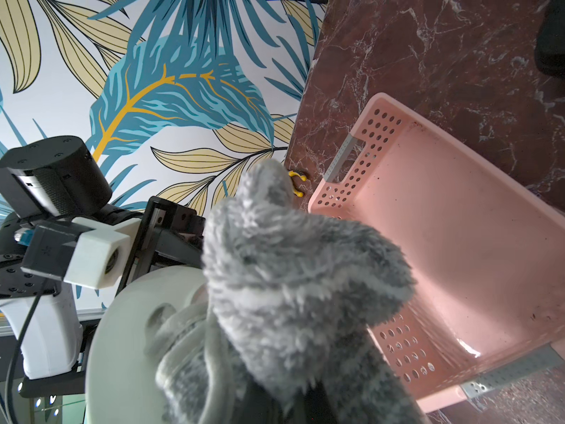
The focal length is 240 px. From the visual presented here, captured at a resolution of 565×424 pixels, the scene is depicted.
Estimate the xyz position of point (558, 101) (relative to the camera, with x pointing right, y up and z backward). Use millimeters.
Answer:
(274, 102, -233)

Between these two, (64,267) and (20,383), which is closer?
(64,267)

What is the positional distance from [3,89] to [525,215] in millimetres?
826

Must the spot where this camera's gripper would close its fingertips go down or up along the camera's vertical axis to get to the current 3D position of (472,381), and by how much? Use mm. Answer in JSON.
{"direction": "down", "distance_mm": 89}

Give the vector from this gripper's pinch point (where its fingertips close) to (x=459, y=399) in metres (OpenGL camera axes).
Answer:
(0.159, -0.108, -0.121)

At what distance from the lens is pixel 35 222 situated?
0.229m

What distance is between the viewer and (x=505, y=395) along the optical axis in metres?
0.252

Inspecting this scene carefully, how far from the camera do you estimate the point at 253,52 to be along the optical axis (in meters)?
0.603

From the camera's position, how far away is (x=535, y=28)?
0.250 metres

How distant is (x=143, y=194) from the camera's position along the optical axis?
627 millimetres

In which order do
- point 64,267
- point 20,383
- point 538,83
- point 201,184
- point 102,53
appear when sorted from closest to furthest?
point 64,267 → point 538,83 → point 20,383 → point 102,53 → point 201,184

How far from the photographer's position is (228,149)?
0.676 m

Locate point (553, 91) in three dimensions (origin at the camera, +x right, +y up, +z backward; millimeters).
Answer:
(274, 113, -237)

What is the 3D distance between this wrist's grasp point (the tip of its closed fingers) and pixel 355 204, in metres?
0.379

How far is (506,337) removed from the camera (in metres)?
0.252

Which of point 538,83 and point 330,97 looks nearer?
point 538,83

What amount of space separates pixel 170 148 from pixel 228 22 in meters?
0.314

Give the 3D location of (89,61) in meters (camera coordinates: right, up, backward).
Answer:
(-0.390, 0.284, -0.477)

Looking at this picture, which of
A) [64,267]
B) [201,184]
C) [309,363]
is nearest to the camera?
[309,363]

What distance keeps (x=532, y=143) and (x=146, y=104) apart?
2.203 feet

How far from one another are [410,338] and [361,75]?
0.428 m

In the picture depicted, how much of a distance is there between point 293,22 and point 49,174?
2.105 feet

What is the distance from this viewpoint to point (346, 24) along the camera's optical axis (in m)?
0.505

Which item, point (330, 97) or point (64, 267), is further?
point (330, 97)

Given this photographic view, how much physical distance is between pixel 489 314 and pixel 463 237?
3.22 inches

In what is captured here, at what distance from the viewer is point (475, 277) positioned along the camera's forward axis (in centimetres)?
27.9

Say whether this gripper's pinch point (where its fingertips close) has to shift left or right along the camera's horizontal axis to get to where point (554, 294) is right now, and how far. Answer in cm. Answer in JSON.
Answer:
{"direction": "right", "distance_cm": 25.7}
